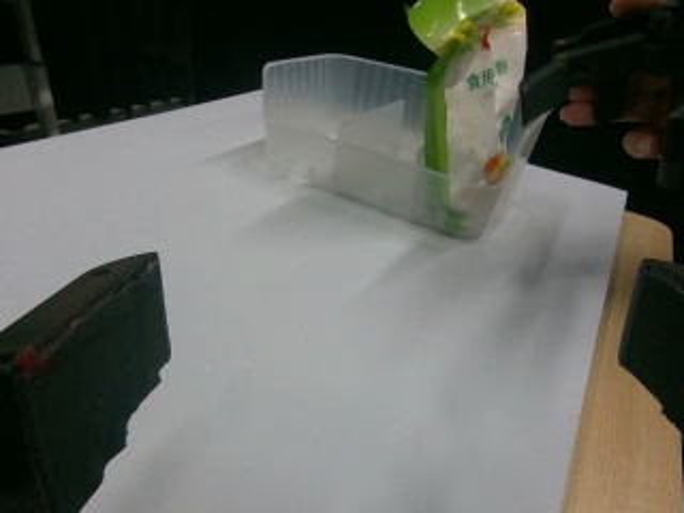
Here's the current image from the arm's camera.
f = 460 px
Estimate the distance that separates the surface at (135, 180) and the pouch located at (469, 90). 28.0 centimetres
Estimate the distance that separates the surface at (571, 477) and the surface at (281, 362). 14.8 centimetres
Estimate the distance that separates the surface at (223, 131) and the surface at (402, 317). 34.4 centimetres
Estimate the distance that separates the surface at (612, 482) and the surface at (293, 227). 25.3 centimetres
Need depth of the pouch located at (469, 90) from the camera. 33.3 centimetres
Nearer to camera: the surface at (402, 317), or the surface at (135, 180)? the surface at (402, 317)
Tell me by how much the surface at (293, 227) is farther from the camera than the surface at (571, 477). 14.8 centimetres
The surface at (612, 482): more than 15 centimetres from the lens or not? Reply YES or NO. YES
